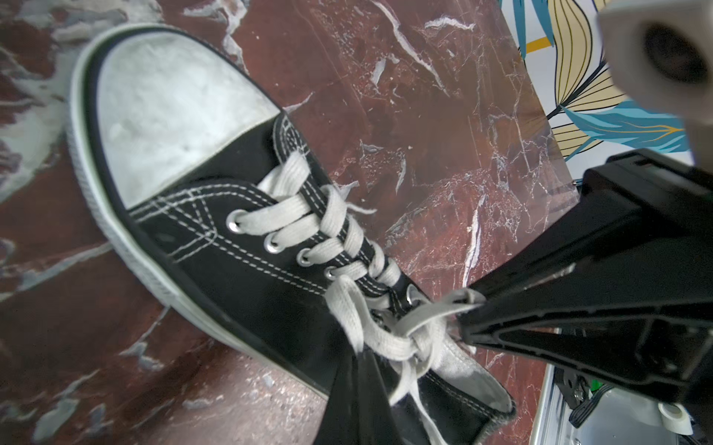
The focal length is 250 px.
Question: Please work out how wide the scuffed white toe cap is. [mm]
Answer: 53 millimetres

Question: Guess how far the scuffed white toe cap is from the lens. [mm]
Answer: 91 millimetres

